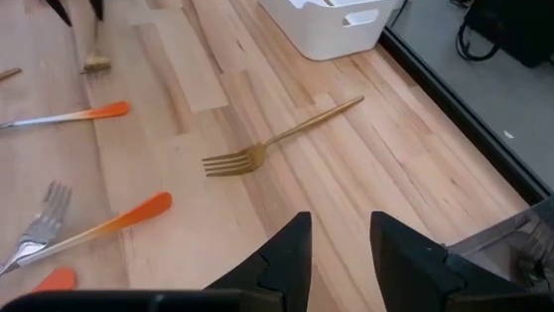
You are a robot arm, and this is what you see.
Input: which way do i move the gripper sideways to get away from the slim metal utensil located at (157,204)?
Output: right
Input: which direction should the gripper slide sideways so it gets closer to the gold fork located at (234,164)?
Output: left
